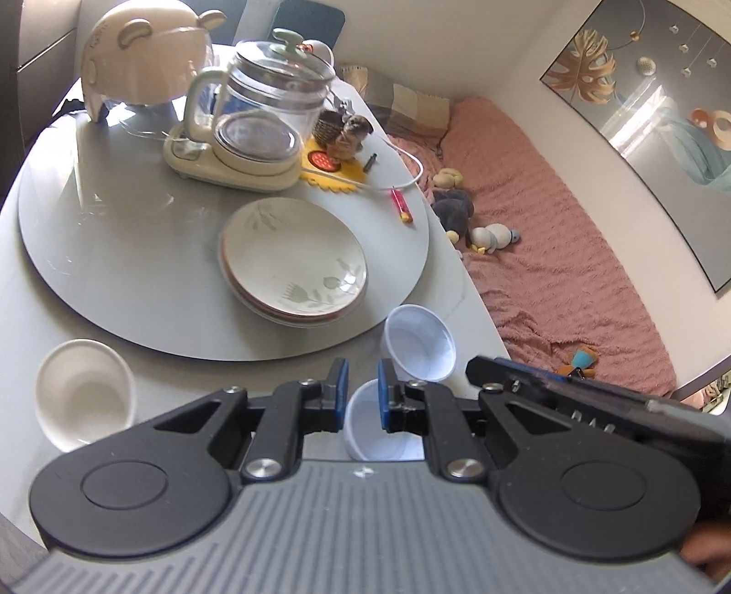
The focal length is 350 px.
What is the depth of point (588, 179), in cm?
143.2
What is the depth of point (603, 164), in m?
1.348
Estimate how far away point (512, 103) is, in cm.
179.7
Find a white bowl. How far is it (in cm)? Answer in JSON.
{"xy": [293, 258], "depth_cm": 44.3}
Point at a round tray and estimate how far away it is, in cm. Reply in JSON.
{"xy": [125, 246], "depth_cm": 36.1}
